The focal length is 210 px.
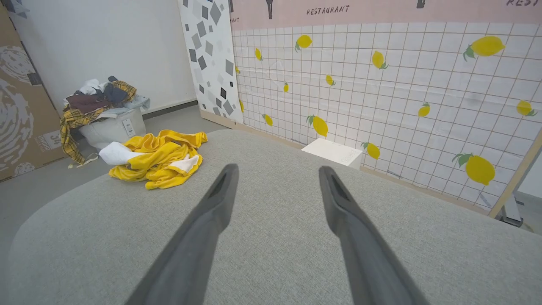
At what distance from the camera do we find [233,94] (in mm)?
1322

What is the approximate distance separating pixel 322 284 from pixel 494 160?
744 millimetres

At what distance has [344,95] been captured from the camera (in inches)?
33.43

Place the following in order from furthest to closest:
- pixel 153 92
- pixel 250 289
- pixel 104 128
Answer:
pixel 153 92
pixel 104 128
pixel 250 289

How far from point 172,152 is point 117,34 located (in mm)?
1668

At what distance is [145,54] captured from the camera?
164.2 centimetres

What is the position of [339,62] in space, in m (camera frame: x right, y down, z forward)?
(0.264, -0.345, 0.809)

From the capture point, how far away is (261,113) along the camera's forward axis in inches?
48.43

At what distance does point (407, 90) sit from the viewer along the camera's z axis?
2.279ft

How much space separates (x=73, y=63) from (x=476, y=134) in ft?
7.125

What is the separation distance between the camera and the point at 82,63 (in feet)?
4.552

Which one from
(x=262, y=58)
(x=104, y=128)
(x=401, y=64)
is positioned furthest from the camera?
(x=104, y=128)

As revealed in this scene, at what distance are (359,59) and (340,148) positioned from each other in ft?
1.195

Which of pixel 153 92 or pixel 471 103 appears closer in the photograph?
pixel 471 103

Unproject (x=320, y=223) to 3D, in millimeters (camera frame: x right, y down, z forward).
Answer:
(66, 98, 283)

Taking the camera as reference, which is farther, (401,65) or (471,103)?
(401,65)

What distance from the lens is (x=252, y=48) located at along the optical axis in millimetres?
1071

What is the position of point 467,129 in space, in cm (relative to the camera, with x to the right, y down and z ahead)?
(60.2, -6.8, 62.6)

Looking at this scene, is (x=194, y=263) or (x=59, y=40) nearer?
(x=194, y=263)

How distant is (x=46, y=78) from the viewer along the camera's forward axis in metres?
1.272

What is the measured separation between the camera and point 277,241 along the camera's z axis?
262 millimetres

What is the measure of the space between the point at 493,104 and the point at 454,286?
2.057 ft

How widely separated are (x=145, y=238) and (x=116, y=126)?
48.45 inches
